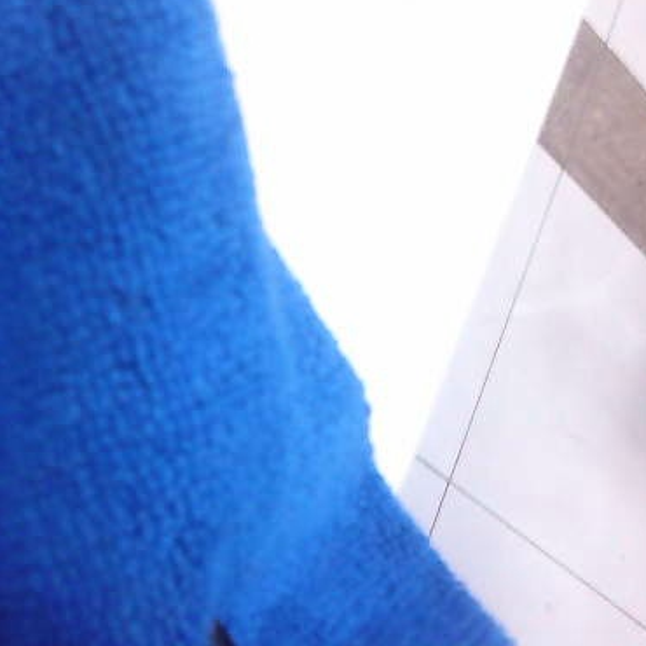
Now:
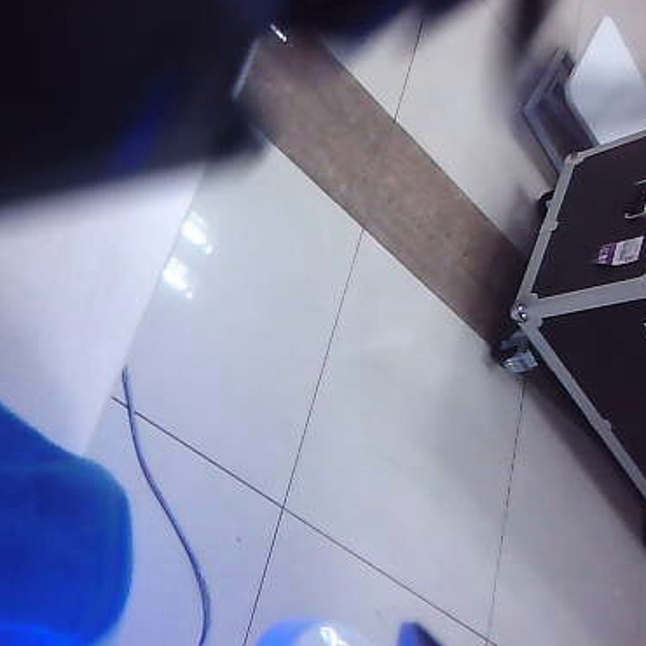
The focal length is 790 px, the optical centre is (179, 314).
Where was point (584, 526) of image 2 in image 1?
out of view
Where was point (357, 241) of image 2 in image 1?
[554, 184]
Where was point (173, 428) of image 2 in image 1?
hidden
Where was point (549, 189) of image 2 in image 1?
out of view
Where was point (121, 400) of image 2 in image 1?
hidden
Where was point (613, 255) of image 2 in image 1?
out of view
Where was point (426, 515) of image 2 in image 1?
[611, 503]
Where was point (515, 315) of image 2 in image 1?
out of view
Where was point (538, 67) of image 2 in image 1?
out of view
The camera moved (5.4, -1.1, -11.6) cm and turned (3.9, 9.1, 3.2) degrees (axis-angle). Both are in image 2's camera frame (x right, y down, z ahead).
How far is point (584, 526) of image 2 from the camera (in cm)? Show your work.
In image 1: out of view, so can't triangulate
Depth ≈ 197.4 cm
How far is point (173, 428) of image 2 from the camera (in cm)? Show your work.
In image 1: hidden, so can't triangulate
Depth ≈ 127.0 cm
